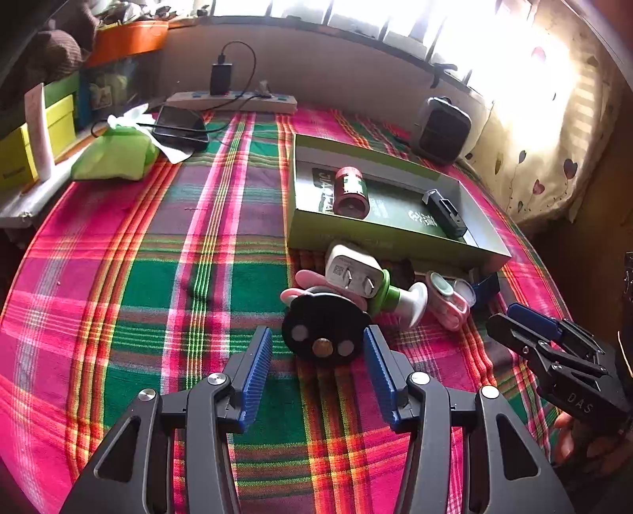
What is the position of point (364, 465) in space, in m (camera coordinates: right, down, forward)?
(0.026, 0.105, 0.097)

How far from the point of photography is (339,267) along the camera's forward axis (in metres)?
0.137

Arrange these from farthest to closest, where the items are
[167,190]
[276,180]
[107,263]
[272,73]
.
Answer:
[272,73], [276,180], [167,190], [107,263]

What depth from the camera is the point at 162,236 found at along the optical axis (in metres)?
0.158

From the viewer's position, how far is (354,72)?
446mm

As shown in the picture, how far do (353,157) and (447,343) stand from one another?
0.224 metres

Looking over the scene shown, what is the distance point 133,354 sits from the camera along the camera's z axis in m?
0.103

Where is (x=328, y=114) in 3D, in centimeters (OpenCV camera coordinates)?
(2.7, -33.7, 45.6)

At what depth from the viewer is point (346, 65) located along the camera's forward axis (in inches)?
16.98

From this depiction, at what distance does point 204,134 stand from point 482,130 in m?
0.712

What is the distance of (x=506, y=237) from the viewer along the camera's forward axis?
0.320m

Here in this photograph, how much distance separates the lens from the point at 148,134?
0.546ft

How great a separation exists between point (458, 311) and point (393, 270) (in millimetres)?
63

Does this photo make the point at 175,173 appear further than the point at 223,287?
Yes

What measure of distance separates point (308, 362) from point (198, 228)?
127 mm

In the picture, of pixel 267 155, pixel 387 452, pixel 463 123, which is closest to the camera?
pixel 387 452

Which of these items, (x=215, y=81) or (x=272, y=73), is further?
(x=272, y=73)

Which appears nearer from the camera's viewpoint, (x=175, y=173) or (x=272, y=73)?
(x=175, y=173)

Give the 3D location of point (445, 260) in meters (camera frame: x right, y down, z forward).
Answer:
(0.119, -0.008, 0.201)

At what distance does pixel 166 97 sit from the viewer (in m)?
0.410

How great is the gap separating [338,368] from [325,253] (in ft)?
0.284

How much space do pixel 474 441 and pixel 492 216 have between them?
0.437 m

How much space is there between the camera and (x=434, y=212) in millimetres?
264
